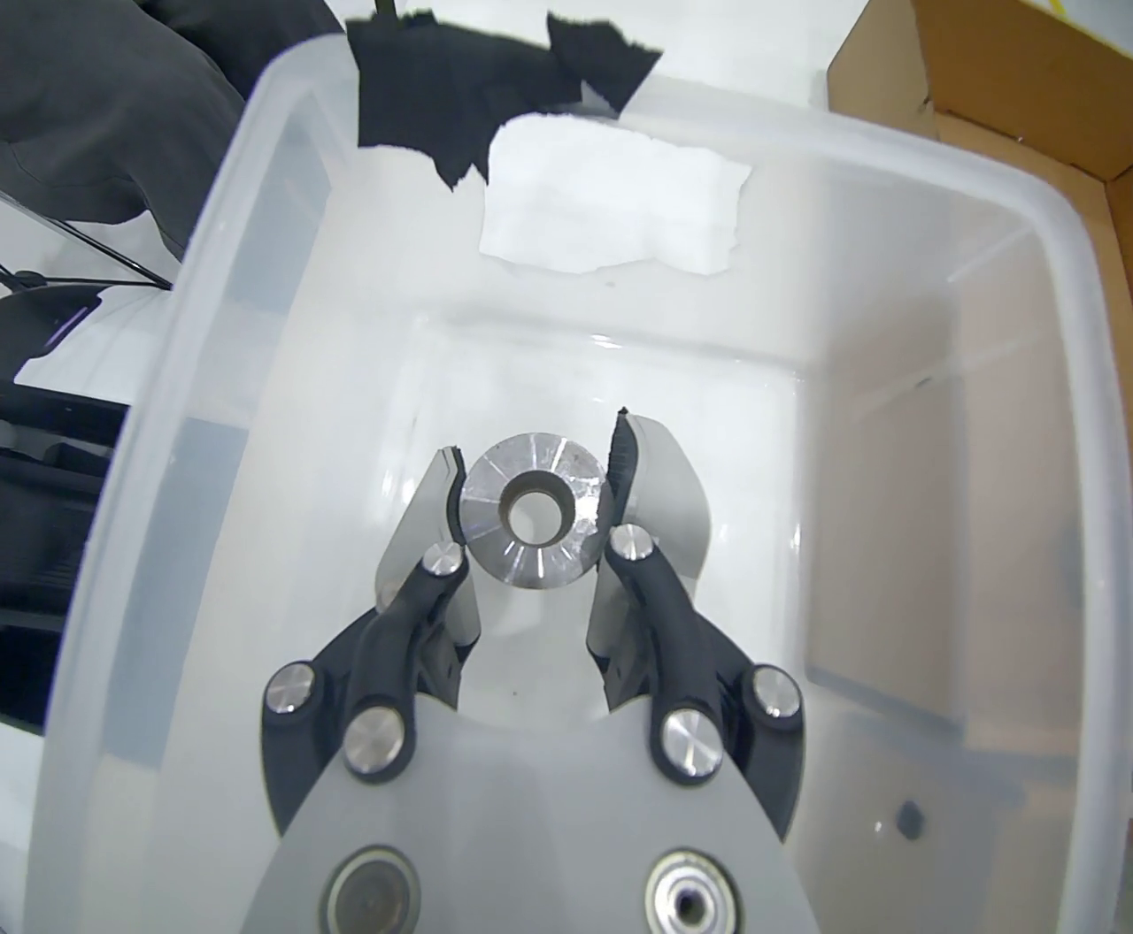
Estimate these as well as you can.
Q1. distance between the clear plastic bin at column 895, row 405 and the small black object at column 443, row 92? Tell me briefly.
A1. Estimated: 162 millimetres.

